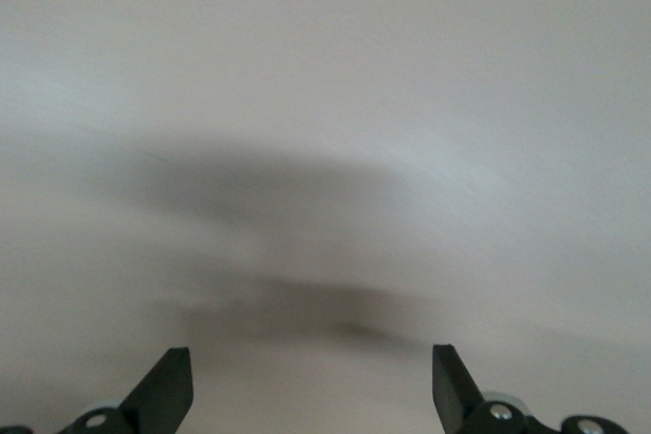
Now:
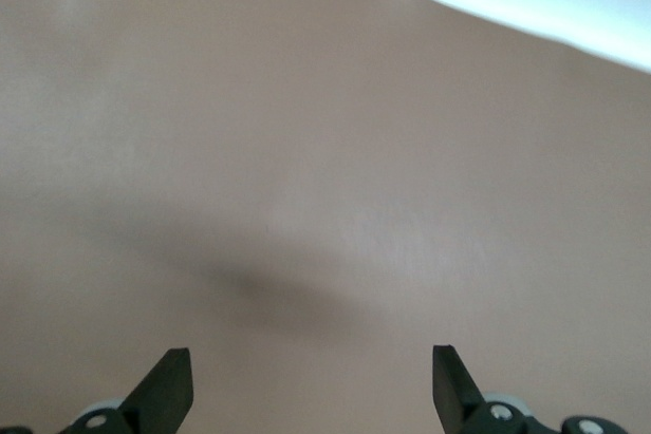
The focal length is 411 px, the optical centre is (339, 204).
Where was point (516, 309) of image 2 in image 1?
[634, 275]
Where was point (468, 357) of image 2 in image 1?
[546, 366]
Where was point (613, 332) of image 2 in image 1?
out of view
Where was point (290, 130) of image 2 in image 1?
out of view
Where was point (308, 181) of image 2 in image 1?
[221, 68]
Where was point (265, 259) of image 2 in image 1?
[162, 222]
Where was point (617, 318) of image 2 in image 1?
out of view
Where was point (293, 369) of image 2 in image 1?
[235, 406]
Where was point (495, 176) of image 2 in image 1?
[588, 21]
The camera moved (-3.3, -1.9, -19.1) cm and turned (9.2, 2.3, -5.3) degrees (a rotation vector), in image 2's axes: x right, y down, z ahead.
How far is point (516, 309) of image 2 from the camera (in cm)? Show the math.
Match in image 1: (634, 275)
Lens distortion: small
With the camera's turn undone = (634, 275) rotated by (-9.2, -2.3, 5.3) degrees = (612, 370)
Disparity in x = 612 - 516 = 96 px
Pixels from centre = 612 - 339 = 273 px
Depth = (focal length * move right - pixels from centre * move ahead) / disparity = (411 * (-3.3) - 273 * (-19.1)) / 96 = (-1356.3 - (-5214.3)) / 96 = 3858 / 96 = 40.2 cm
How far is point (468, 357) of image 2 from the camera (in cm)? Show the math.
Match in image 1: (546, 366)
Lens distortion: small
With the camera's turn undone = (546, 366) rotated by (-9.2, -2.3, 5.3) degrees = (522, 464)
Disparity in y = 464 - 357 = 107 px
Pixels from centre = 464 - 204 = 260 px
Depth = (focal length * move down - pixels from centre * move ahead) / disparity = (411 * (-1.9) - 260 * (-19.1)) / 107 = (-780.9 - (-4966)) / 107 = 4185.1 / 107 = 39.1 cm
